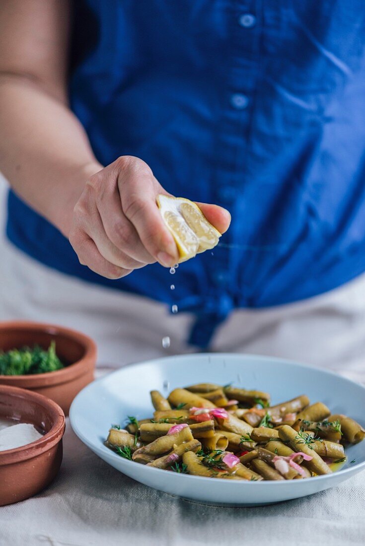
[INFO] the squeezed lemon half near column 187, row 226 observed depth: 0.619 meters
[INFO] the cooked flat bean near column 165, row 443 size along longest axis: 0.042 meters
[INFO] depth to the cooked flat bean near column 165, row 443: 0.630 meters
